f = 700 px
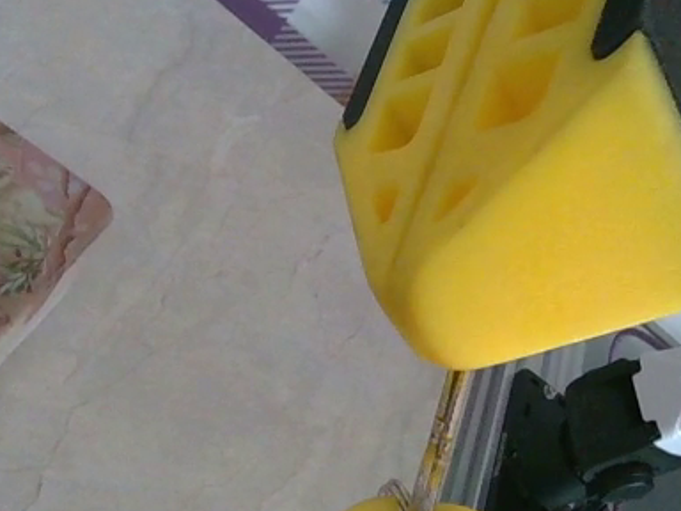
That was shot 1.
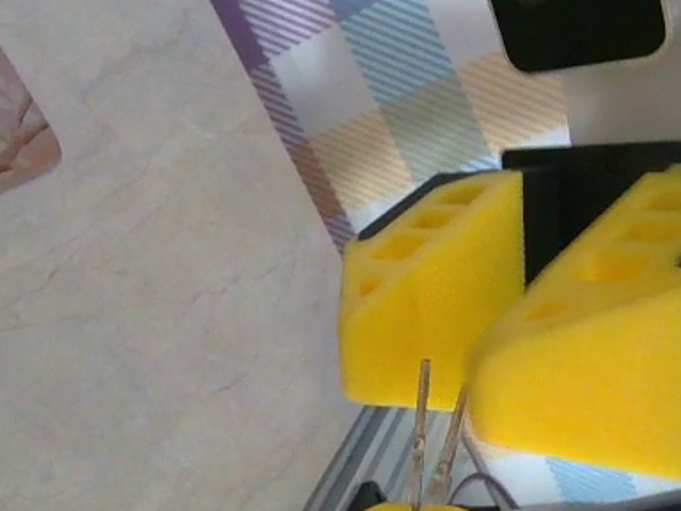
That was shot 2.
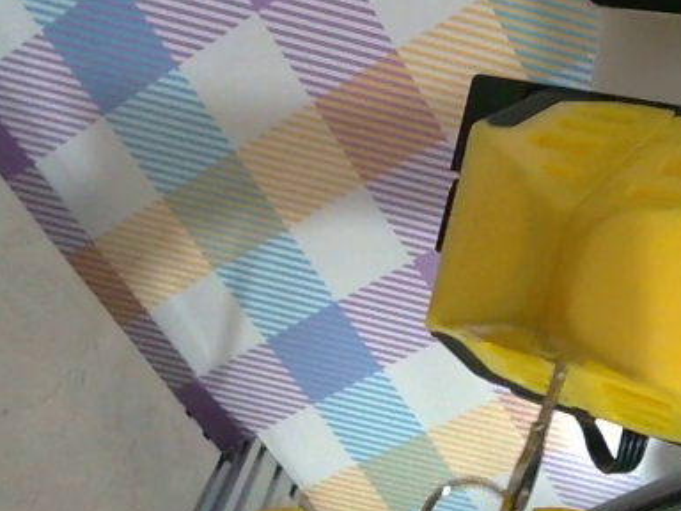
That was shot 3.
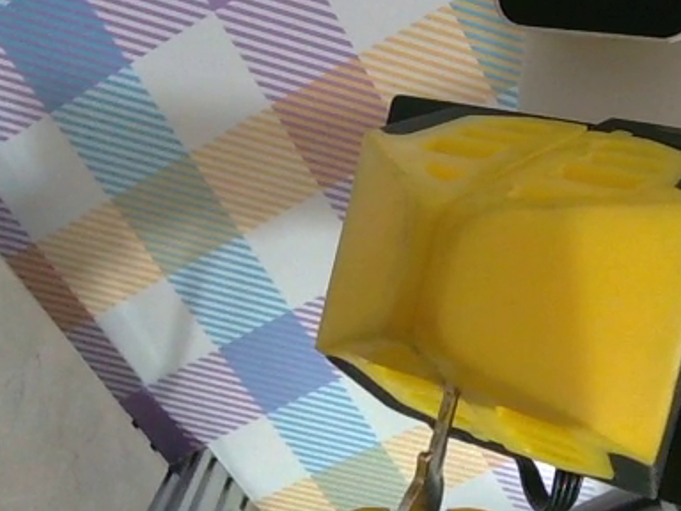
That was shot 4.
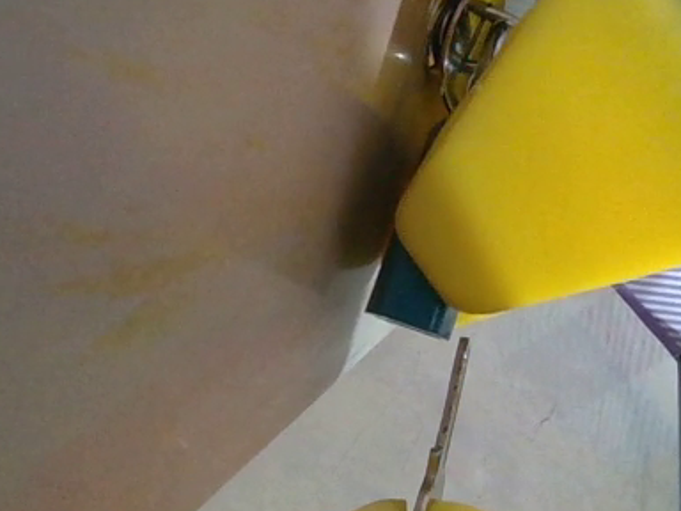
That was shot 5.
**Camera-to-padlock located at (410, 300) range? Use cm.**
7.8 cm

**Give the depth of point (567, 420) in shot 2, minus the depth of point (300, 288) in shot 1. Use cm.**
-44.8 cm

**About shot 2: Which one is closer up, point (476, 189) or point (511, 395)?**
Point (511, 395)

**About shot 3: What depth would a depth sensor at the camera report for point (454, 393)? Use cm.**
72.0 cm

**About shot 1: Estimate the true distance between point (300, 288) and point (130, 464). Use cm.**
18.9 cm

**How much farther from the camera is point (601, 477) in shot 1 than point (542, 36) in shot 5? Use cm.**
40.1 cm

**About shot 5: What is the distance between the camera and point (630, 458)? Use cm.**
40.5 cm

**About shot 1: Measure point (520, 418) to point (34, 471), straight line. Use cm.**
38.3 cm

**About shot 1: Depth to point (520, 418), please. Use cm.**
59.1 cm

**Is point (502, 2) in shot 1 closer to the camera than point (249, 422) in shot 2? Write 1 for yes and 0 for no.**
1

